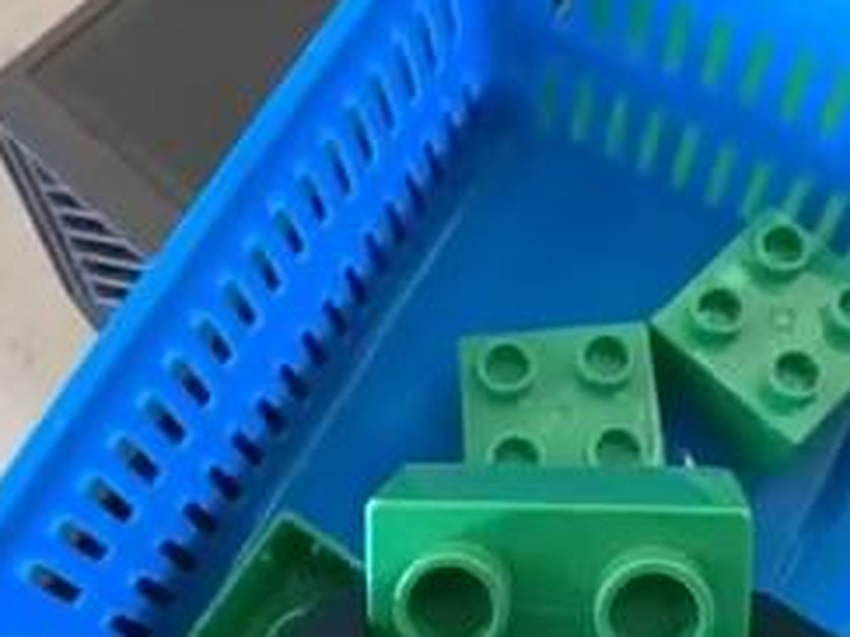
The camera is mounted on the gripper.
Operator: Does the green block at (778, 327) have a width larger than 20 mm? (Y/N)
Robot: Y
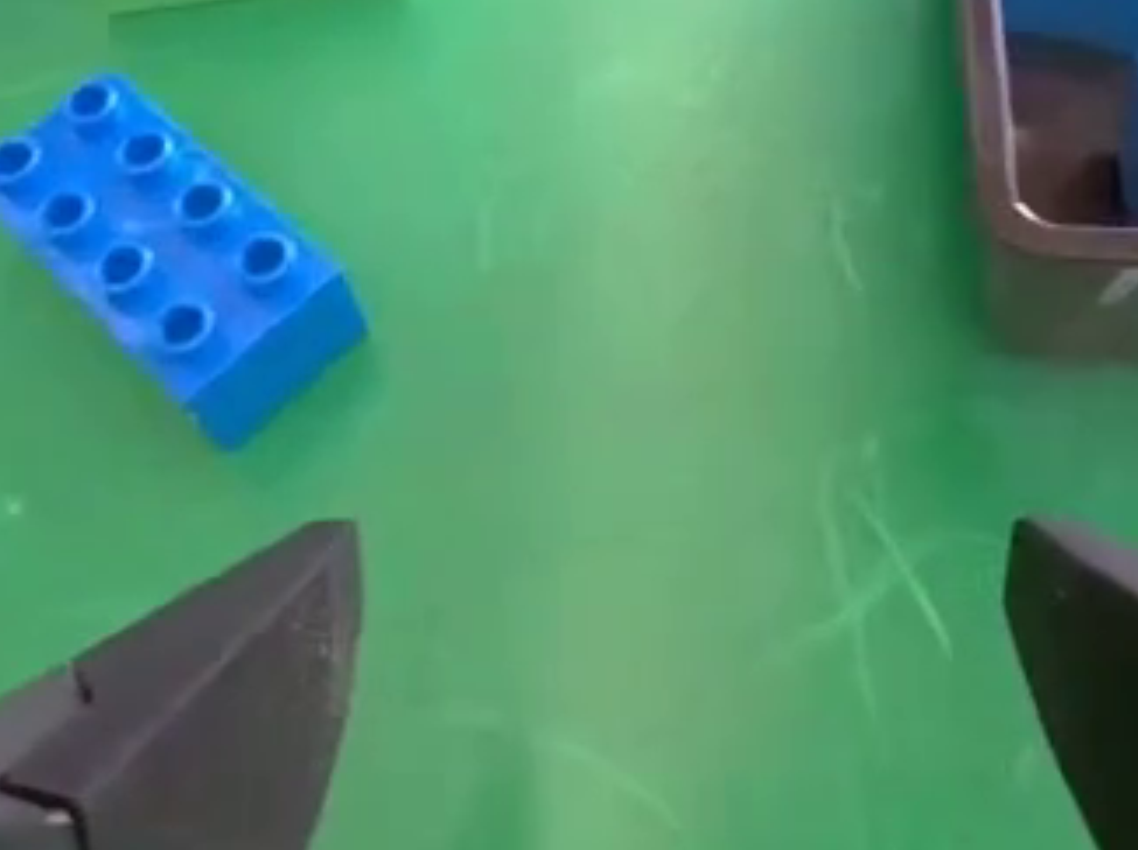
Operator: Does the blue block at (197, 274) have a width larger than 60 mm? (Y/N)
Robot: N
